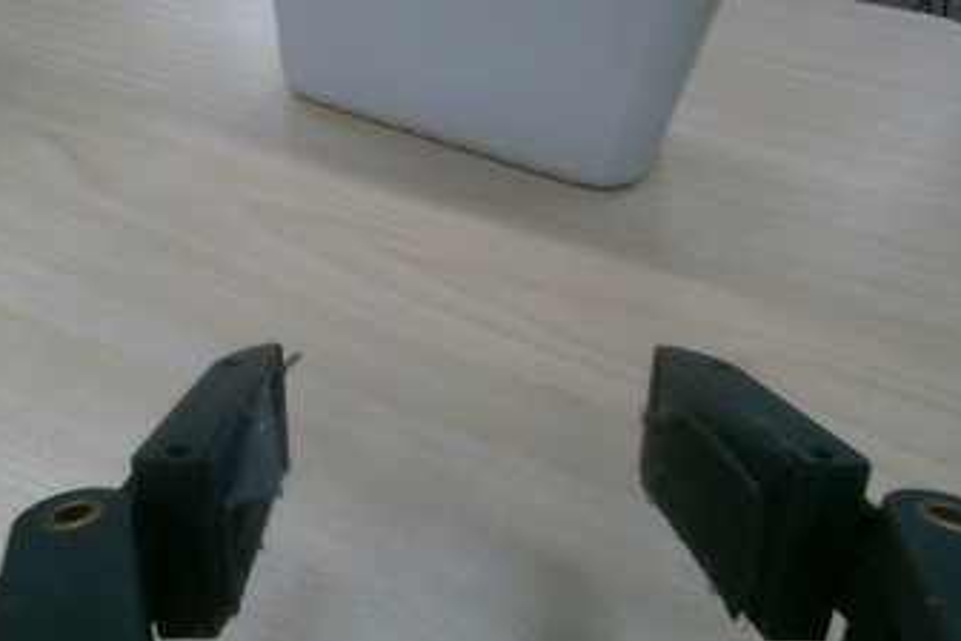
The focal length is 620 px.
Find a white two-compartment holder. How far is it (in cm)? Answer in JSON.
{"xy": [541, 81], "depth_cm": 19.6}
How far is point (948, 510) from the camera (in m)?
0.06
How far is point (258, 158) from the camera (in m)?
0.21
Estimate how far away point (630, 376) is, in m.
0.16
